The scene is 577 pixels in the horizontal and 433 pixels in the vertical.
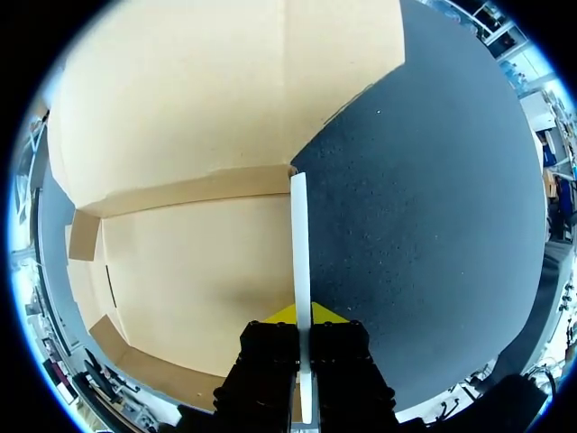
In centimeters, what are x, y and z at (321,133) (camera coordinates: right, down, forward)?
(1.2, -5.9, 10.4)

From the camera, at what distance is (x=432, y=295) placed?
11.1cm

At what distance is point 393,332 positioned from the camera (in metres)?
0.113

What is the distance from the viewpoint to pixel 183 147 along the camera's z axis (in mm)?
98

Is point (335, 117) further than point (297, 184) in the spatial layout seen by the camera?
Yes

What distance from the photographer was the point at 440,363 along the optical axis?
0.117 m

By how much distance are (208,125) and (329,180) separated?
85mm

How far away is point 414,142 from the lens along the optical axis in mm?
104

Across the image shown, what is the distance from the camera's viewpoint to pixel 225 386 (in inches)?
1.78

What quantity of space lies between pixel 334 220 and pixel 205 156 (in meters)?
0.088

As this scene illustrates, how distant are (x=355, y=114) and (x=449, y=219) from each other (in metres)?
0.099

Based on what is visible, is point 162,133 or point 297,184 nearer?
point 297,184

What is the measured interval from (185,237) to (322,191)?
8.9cm

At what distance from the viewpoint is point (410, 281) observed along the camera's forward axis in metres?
0.110

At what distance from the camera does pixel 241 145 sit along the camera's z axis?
99 millimetres

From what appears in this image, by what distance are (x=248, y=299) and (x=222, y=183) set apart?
0.070 m

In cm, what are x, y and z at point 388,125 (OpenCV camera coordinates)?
(5.7, -7.1, 10.3)

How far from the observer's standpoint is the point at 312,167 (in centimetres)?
10.5

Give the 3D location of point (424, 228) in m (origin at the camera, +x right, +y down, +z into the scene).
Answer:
(0.081, -0.002, 0.108)

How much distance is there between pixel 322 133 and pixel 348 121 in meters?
0.020
